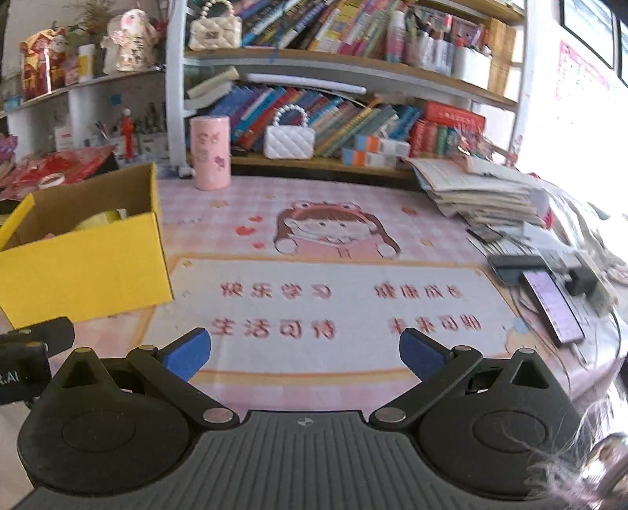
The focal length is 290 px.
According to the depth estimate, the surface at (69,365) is 6 cm from the camera.
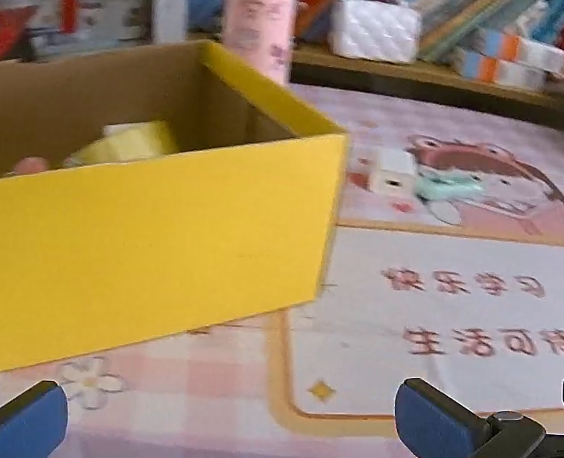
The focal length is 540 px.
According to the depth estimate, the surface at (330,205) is 31 cm from the camera.
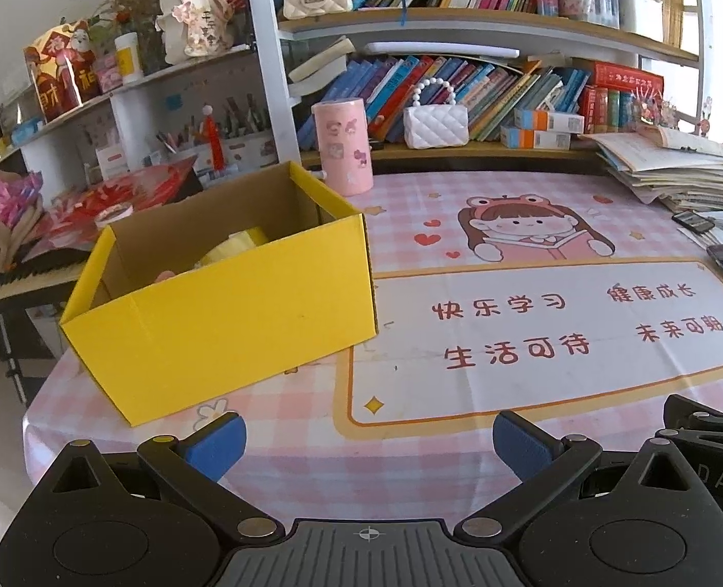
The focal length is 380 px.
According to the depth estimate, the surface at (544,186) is 63 cm from the camera.
